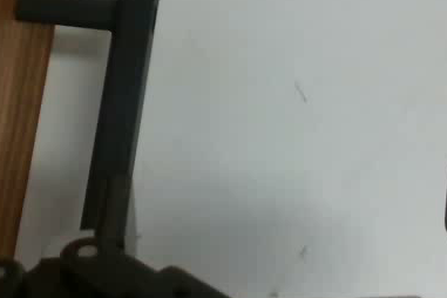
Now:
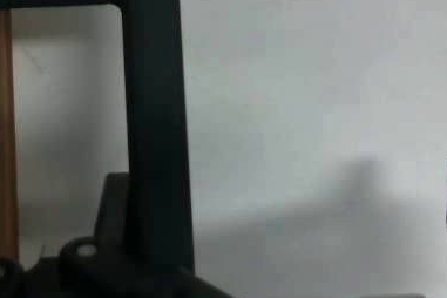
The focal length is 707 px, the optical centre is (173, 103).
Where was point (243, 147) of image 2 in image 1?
out of view
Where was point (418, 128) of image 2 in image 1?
out of view
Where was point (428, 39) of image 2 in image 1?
out of view
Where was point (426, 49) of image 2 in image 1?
out of view
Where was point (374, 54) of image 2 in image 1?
out of view
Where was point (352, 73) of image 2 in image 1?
out of view
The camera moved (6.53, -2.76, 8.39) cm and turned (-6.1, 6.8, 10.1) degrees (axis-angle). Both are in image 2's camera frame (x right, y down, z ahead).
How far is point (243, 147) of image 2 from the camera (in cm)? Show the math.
Same point in image 1: out of view, so can't triangulate
Estimated depth ≈ 23.5 cm
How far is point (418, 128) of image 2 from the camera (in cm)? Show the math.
Same point in image 1: out of view, so can't triangulate
Estimated depth ≈ 23.4 cm
